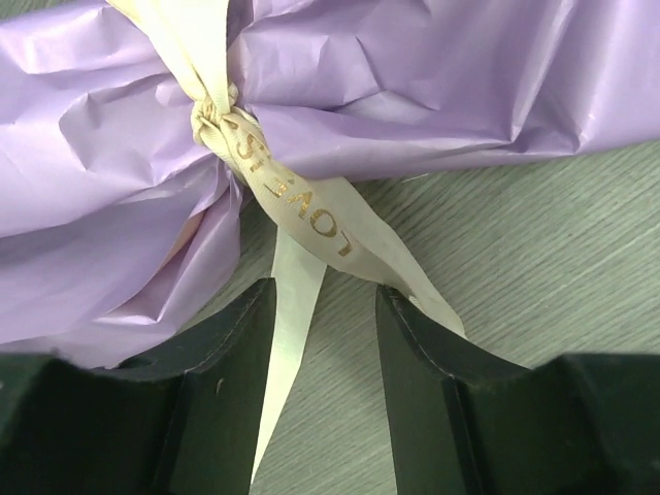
The point at (568, 307) — depth? I need it in centimeters.
15.9 centimeters
What's the as-the-crow-flies distance from the point at (206, 275) to the point at (401, 205)? I need it in centimeters.
8.6 centimeters
How far is the point at (243, 103) from me, looking through this camera? I need it in centimeters.
13.1 centimeters
Work out how far the point at (401, 205) is from the camera's viewpoint. I need it in centimeters.
17.6 centimeters
Please verify whether the lens is less than 7 centimeters from the point at (206, 275).
No
